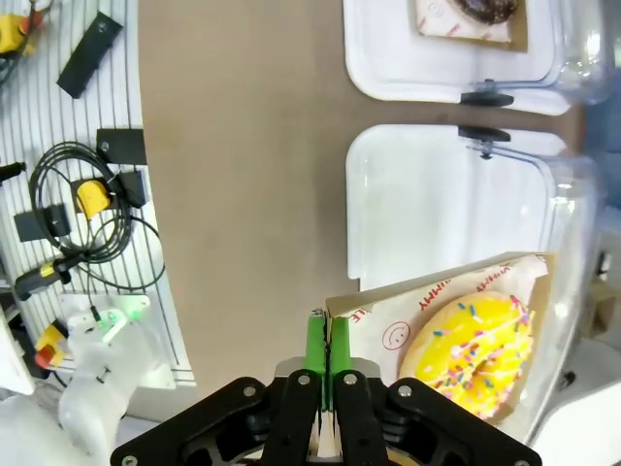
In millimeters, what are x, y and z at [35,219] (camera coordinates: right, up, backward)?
(-546, 42, -544)

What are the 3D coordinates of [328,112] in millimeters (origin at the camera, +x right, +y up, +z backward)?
(19, 144, -376)

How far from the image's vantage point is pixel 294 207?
1.363ft

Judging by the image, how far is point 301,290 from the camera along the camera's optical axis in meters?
0.454

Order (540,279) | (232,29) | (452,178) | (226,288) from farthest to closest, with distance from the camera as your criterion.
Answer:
(226,288) → (452,178) → (232,29) → (540,279)

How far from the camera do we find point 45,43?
1.445ft

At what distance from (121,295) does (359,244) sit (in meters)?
0.482

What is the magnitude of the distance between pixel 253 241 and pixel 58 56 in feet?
1.675

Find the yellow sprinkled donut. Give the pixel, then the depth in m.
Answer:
(476, 355), 0.155 m

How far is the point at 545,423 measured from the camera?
2.007 feet

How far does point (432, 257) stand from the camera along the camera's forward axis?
1.422ft

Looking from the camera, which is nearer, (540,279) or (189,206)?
(540,279)

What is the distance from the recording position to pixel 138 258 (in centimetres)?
59.3

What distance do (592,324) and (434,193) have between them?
178.2 cm

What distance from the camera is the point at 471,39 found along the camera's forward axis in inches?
13.07

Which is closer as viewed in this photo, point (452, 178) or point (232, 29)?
point (232, 29)

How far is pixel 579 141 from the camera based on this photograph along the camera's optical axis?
14.65 inches

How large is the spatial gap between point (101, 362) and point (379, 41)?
0.636 m
